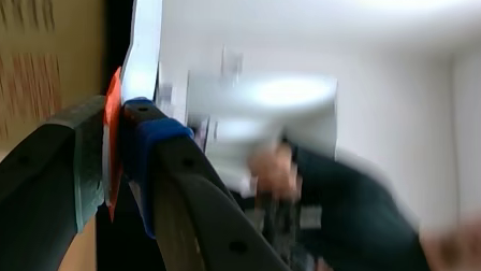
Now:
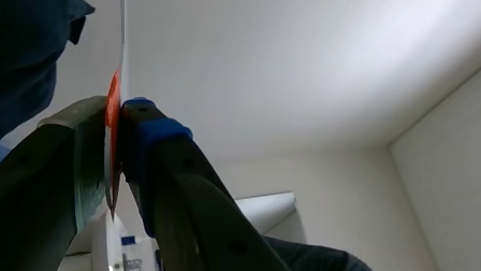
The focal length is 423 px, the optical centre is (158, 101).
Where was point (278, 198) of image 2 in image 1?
[319, 89]
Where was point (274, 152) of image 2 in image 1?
[328, 44]
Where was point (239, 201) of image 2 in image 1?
[279, 86]
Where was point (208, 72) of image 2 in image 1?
out of view
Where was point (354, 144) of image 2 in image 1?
[415, 54]
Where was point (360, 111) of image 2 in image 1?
[437, 16]
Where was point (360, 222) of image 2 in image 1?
[394, 131]
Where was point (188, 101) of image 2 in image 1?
out of view
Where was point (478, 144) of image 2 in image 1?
out of view
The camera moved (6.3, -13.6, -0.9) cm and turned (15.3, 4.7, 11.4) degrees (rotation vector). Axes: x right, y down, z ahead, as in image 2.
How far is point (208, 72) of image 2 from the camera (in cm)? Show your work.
Same point in image 1: out of view, so can't triangulate
Depth ~ 162.7 cm
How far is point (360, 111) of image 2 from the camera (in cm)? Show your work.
Same point in image 1: (437, 16)
Lens distortion: too large to triangulate
Depth ~ 204.5 cm
